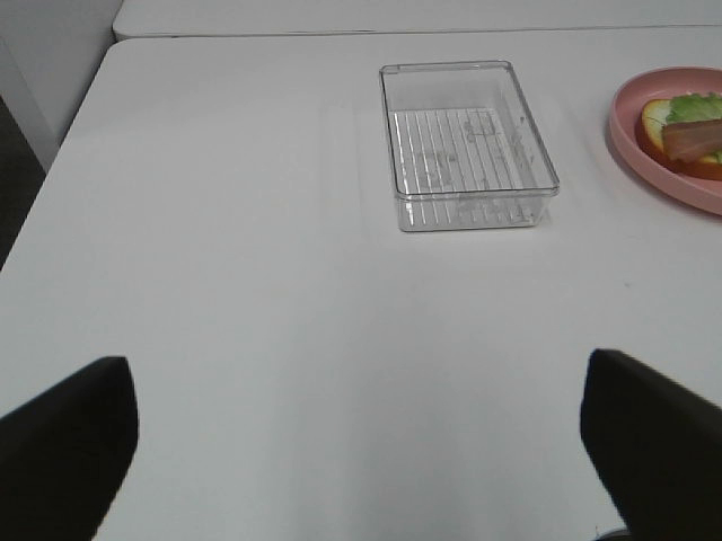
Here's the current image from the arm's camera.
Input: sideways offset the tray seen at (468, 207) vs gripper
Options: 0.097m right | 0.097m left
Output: 0.097m right
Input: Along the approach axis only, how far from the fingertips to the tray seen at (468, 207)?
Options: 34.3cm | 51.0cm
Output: 34.3cm
